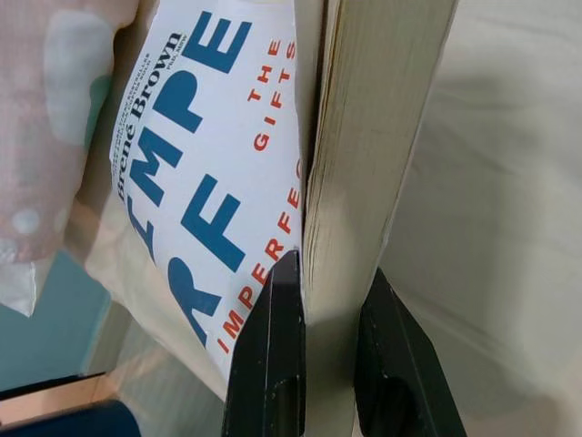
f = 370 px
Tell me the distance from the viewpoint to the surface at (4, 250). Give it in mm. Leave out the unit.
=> 223
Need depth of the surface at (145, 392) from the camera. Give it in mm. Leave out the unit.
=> 927
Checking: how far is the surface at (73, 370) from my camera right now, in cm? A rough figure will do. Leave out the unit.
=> 90
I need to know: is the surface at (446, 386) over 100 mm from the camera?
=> no
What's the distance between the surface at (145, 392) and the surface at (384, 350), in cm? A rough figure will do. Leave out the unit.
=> 103
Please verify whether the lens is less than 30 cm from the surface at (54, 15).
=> yes
